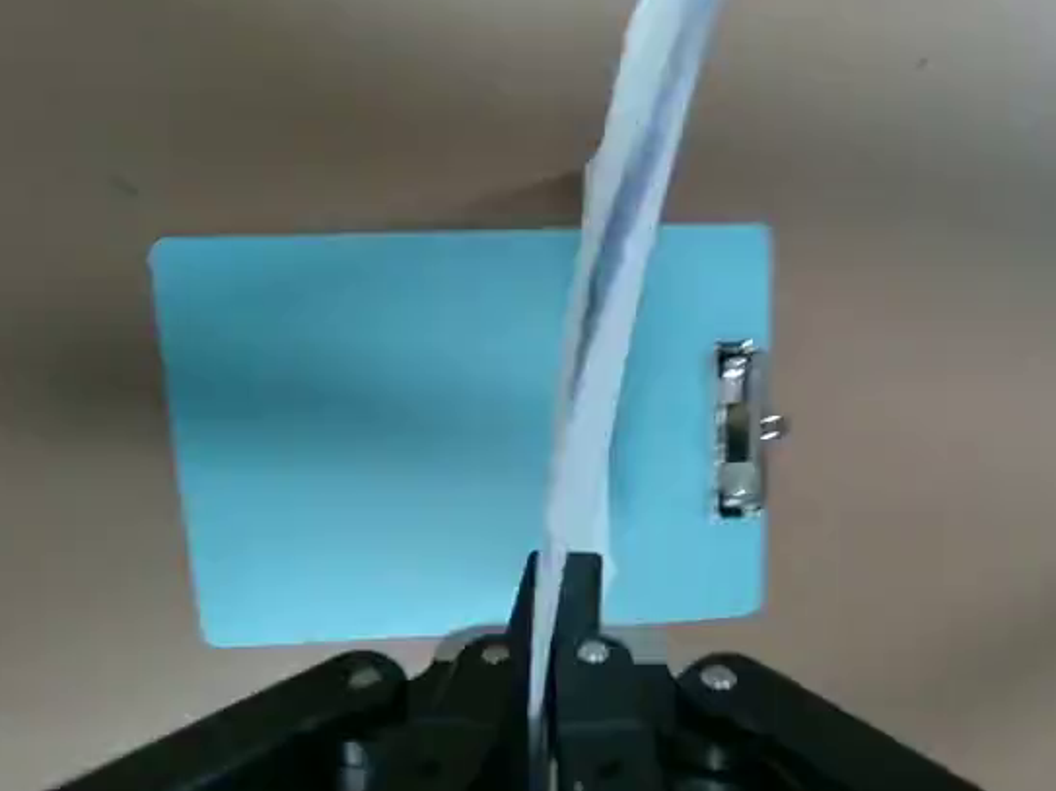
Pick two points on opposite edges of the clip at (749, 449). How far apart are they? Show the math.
Physical span ~ 9.7 cm
Opposite edges: (749, 341), (749, 514)
Span in the image = 514 - 341 = 173 px
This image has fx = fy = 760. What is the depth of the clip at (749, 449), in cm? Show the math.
Depth = focal length * physical span / span in the image = 760 * 9.7 / 173 = 42.6 cm
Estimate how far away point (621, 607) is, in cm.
42.4
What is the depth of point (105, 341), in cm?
37.0
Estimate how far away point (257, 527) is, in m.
0.40
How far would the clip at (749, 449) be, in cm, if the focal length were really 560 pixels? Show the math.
Depth = focal length * physical span / span in the image = 560 * 9.7 / 173 = 31.4 cm
